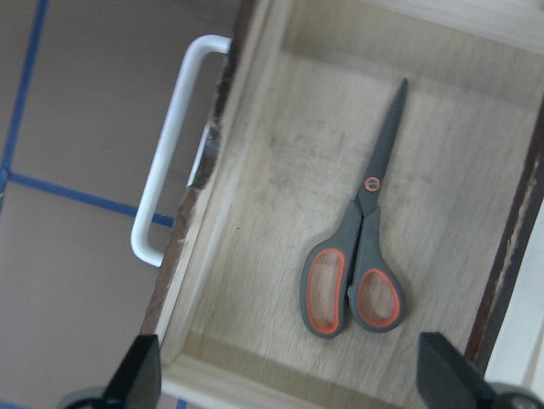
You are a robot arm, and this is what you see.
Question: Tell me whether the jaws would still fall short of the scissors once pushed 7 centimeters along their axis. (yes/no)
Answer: Yes

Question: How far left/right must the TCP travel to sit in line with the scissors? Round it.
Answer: 5 centimeters right, roughly.

